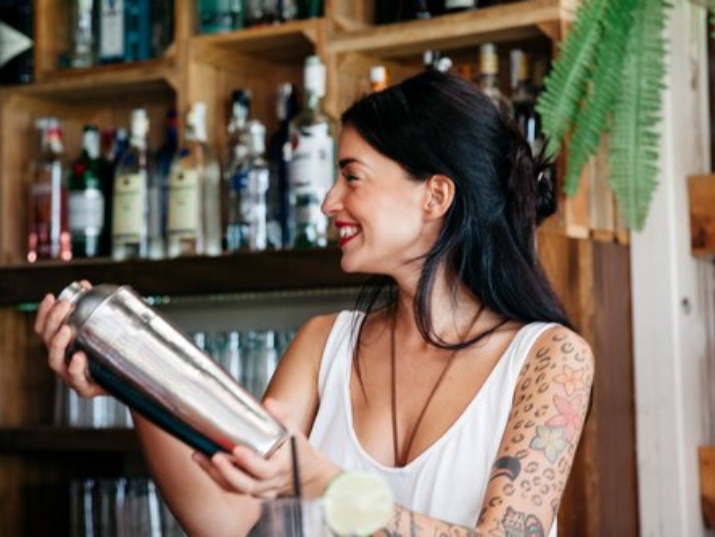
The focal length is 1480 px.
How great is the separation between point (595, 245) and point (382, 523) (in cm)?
160

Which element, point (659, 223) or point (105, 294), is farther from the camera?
point (659, 223)

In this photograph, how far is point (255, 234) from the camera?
293cm

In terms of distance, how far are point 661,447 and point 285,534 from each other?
66.5 inches

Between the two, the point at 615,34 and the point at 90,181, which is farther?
the point at 90,181

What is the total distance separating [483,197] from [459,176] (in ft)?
0.15

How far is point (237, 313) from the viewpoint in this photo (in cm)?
323

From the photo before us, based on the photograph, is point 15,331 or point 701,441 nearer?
point 701,441

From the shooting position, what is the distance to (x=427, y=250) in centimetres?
187

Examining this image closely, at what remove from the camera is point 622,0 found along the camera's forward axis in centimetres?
245

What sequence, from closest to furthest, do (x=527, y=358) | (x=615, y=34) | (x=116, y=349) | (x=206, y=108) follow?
(x=116, y=349)
(x=527, y=358)
(x=615, y=34)
(x=206, y=108)

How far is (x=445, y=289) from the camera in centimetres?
190

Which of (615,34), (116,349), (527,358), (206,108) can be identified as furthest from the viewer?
(206,108)

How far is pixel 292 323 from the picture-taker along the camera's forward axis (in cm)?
312

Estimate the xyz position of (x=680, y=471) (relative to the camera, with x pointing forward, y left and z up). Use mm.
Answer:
(2597, -565, -355)

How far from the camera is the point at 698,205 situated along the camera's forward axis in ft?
8.65

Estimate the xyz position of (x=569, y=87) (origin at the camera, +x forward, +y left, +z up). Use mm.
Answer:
(2451, -350, 298)

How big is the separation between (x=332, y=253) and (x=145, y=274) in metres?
0.46

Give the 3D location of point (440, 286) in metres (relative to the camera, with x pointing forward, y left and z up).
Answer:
(1.89, -0.11, -0.02)

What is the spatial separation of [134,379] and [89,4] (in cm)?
218

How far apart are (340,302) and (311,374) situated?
0.99 metres

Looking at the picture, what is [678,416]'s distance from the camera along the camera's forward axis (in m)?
2.60

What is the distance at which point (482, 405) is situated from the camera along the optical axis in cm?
179
